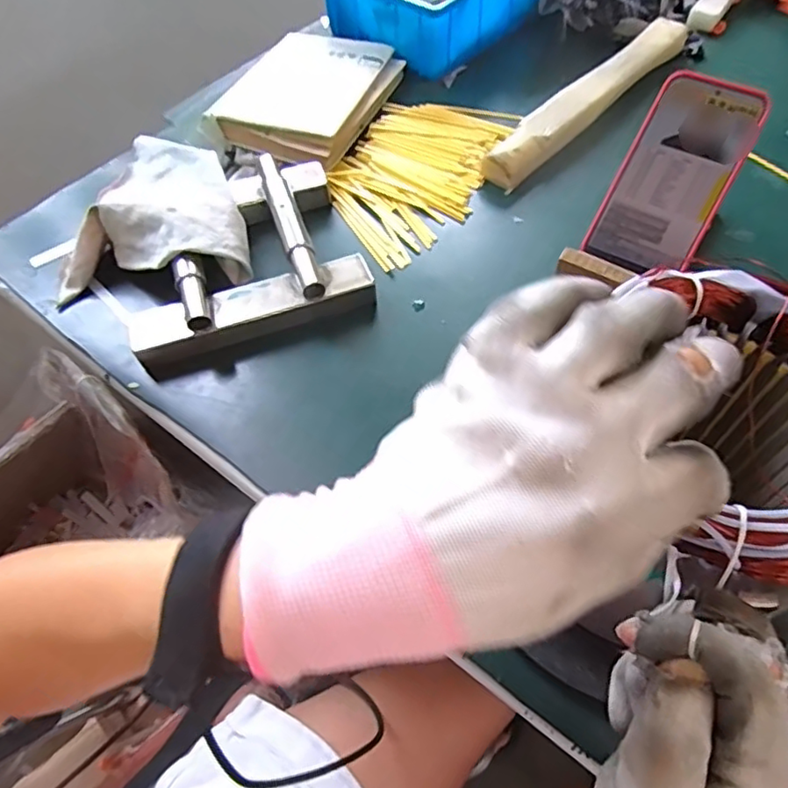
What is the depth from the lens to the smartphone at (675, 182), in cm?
47.3
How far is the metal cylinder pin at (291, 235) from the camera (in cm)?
52.0
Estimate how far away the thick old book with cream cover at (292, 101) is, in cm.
65.7
